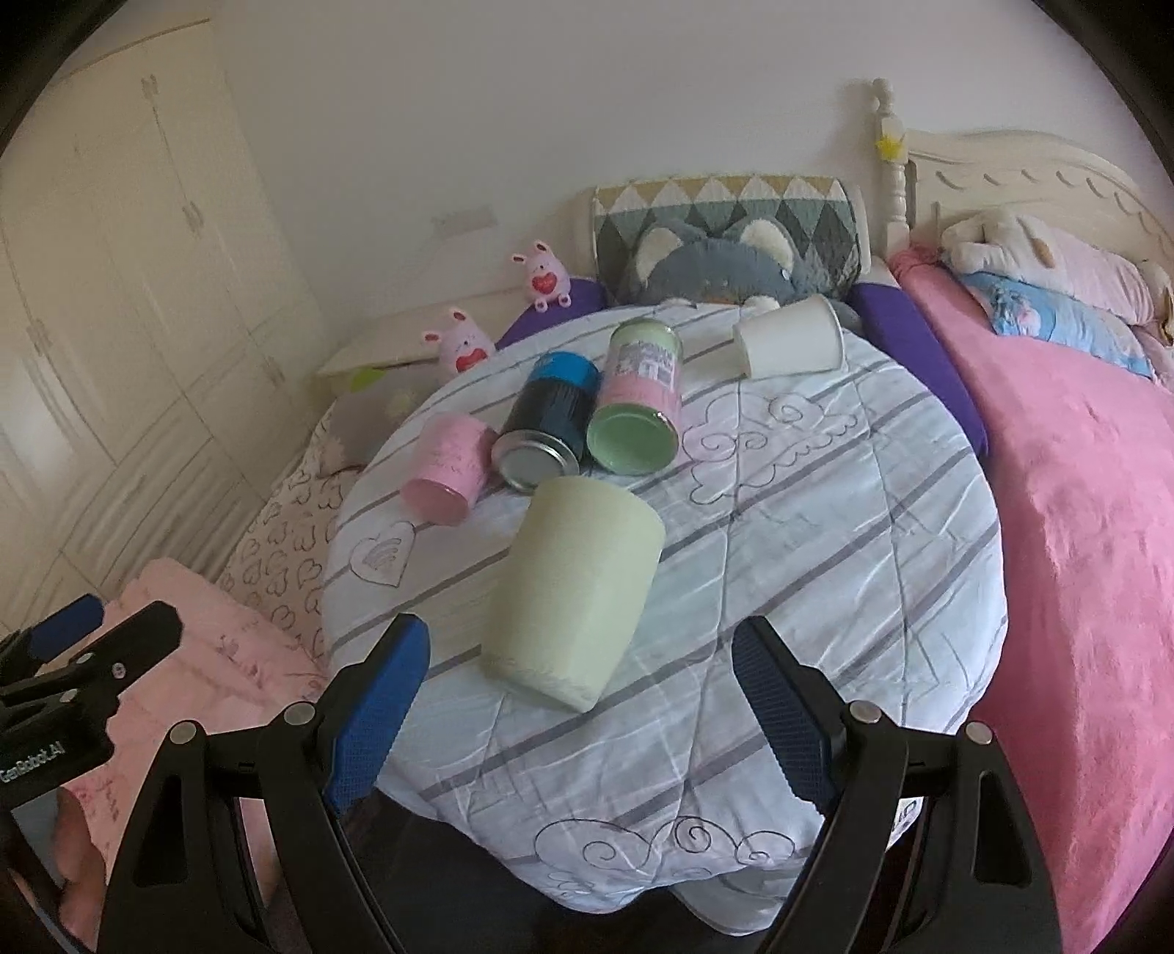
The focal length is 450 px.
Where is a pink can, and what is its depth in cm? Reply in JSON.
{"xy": [450, 461], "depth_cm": 31.5}
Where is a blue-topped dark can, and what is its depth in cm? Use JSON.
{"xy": [544, 435], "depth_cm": 29.8}
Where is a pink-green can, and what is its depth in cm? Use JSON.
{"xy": [633, 432], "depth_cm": 30.5}
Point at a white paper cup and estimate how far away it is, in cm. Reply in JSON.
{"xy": [792, 339], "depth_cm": 33.3}
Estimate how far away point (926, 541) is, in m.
0.222
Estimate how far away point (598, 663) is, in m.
0.196
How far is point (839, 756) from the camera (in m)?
0.061
